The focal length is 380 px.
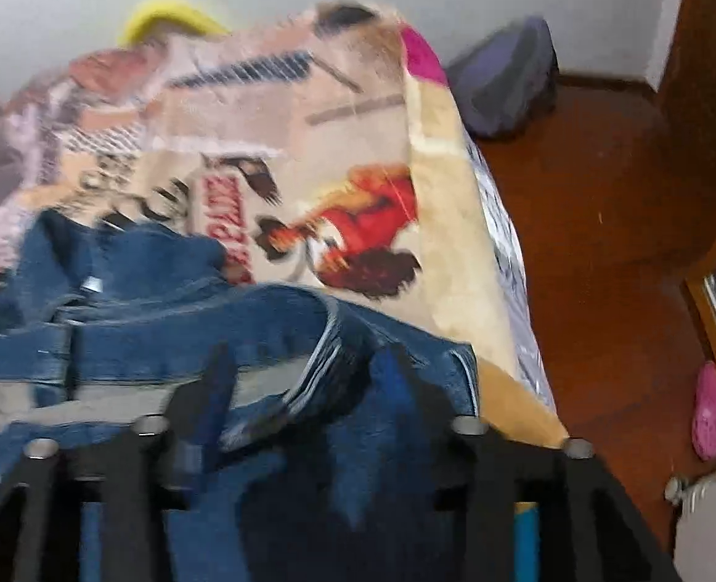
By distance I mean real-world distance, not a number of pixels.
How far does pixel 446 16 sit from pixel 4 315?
1.433m

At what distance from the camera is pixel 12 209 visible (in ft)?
1.141

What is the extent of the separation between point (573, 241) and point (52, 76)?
1.240 m

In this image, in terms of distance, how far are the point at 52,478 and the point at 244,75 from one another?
1.633 feet

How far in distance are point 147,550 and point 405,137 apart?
473mm

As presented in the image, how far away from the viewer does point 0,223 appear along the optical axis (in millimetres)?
341

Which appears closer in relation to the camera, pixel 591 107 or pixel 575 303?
pixel 575 303

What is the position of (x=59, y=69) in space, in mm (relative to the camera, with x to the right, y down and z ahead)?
(-503, -379, 419)

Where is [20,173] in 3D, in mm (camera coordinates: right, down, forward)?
(-474, -160, 361)

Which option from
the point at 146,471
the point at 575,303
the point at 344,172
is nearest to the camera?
the point at 146,471

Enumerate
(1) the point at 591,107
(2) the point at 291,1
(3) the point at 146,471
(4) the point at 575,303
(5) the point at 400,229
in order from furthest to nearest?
(1) the point at 591,107, (2) the point at 291,1, (4) the point at 575,303, (5) the point at 400,229, (3) the point at 146,471

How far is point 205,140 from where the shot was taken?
1.370 feet

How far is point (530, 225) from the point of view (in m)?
0.953

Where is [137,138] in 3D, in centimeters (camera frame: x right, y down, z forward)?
(-28.4, -19.8, 40.8)

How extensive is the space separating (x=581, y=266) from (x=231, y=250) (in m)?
0.900

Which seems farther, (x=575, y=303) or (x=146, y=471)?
(x=575, y=303)

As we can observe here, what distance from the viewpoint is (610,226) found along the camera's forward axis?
36.98 inches

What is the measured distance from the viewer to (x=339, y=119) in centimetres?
44.2

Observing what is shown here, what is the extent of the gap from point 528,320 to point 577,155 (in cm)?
97.8

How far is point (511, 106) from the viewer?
1021 mm

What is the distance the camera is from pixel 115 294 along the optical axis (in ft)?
0.730

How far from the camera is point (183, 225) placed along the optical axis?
12.66 inches

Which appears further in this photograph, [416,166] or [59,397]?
[416,166]
